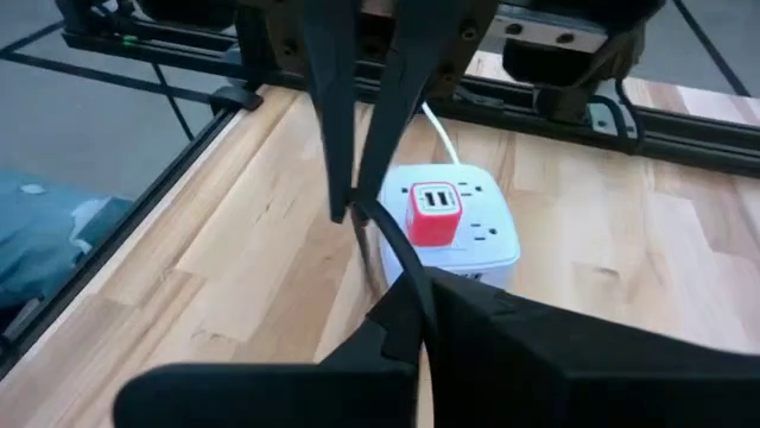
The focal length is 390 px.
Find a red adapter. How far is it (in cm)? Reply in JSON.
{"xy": [434, 209], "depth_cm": 25.4}
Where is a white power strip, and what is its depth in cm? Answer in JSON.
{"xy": [481, 255], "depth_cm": 27.8}
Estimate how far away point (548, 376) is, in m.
0.042
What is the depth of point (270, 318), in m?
0.278
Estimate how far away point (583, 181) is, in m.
0.397
